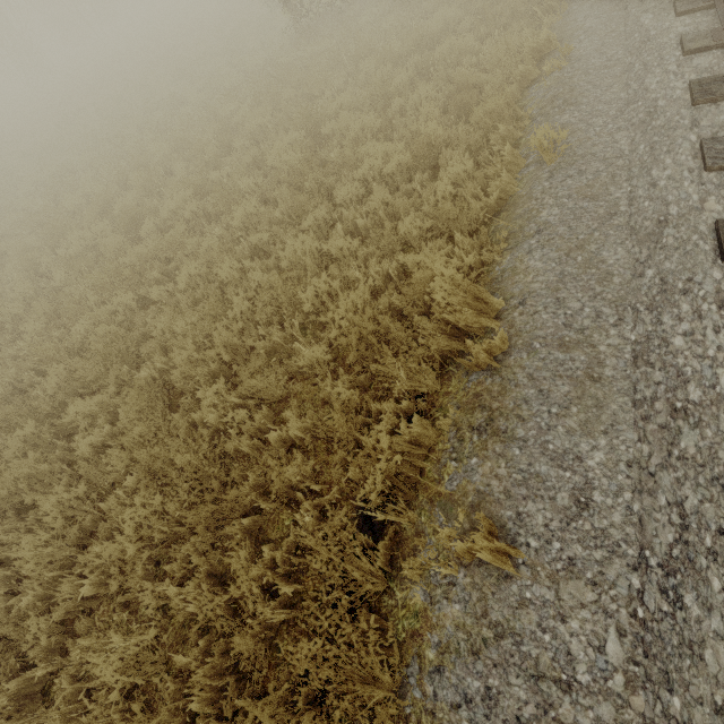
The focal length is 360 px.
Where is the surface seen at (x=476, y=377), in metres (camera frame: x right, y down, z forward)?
(1.08, 0.14, 3.40)

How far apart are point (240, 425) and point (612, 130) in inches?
226

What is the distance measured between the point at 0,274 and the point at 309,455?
10684 mm

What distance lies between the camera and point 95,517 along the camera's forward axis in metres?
4.26

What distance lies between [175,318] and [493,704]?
560 centimetres

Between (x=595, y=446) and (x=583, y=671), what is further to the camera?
(x=595, y=446)

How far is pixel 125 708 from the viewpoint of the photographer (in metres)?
2.95

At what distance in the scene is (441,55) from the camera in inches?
302

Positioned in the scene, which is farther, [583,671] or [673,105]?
[673,105]

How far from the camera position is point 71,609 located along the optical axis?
11.6 ft

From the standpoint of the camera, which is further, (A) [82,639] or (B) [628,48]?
(B) [628,48]

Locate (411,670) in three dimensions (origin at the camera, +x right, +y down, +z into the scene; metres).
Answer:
(0.33, 2.06, 2.42)

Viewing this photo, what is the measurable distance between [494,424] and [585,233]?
2.29 meters

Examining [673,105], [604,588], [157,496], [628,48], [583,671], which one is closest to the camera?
[583,671]

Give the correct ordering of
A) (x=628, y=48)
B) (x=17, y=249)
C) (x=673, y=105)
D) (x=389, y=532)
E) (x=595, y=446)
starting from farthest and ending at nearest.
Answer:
(x=17, y=249) → (x=628, y=48) → (x=673, y=105) → (x=389, y=532) → (x=595, y=446)

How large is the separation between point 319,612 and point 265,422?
2.00 m

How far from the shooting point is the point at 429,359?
3.93m

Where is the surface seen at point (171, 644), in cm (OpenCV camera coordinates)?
(-174, 257, 330)

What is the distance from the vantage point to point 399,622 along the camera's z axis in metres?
2.68

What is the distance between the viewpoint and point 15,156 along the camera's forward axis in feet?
58.5

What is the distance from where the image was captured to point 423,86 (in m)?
6.80

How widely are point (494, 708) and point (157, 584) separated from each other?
10.1 feet

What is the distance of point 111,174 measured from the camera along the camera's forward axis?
10828 mm
